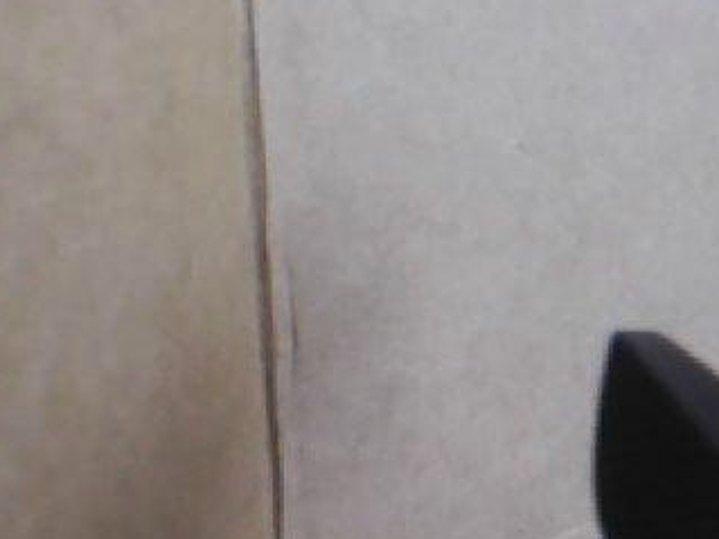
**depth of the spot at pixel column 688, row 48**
It's roughly 16.9 cm from the lens.

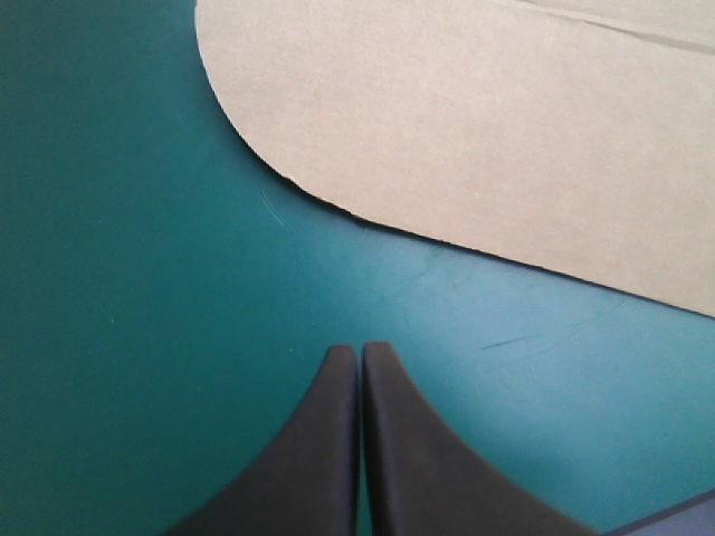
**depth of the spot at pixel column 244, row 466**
It's roughly 20.0 cm from the lens.

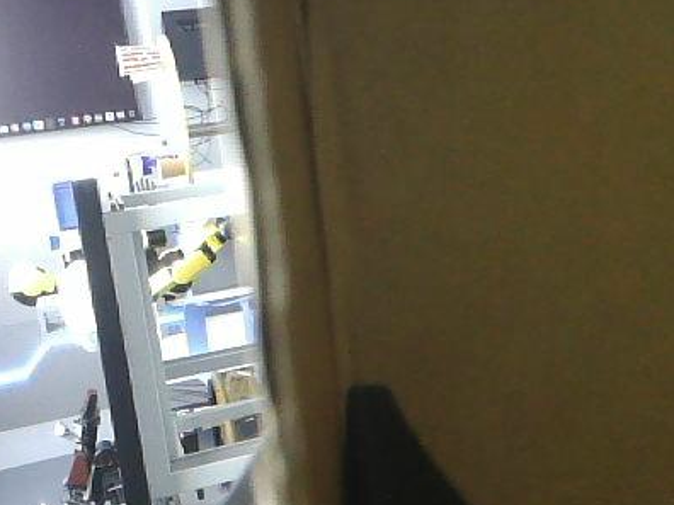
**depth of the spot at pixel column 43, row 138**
It's roughly 511.4 cm from the lens.

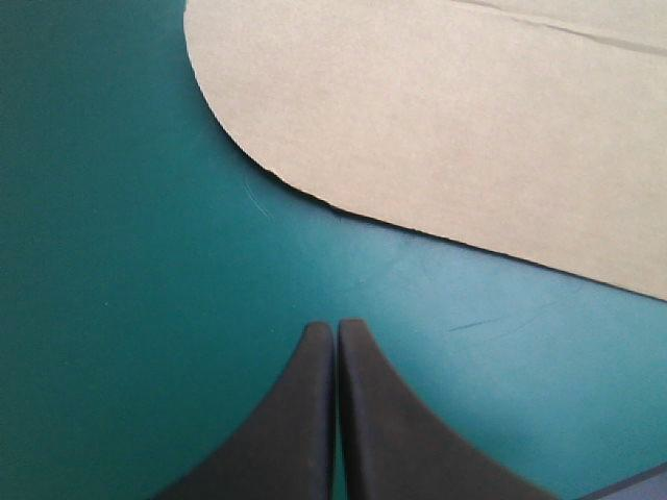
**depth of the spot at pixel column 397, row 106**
It's roughly 22.0 cm from the lens.

